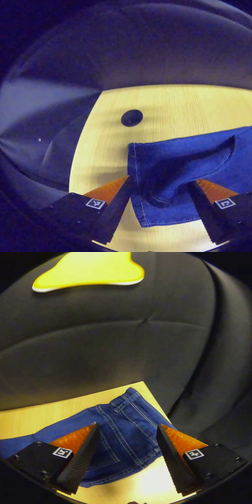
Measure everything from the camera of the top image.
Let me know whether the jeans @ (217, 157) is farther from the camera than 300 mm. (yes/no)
No.
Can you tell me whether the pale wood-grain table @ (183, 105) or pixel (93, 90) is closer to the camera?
pale wood-grain table @ (183, 105)
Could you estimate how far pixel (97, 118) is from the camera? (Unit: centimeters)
35.2
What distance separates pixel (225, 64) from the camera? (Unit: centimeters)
18.3
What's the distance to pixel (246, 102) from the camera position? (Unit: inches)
8.0
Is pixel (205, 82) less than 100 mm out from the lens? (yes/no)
No.
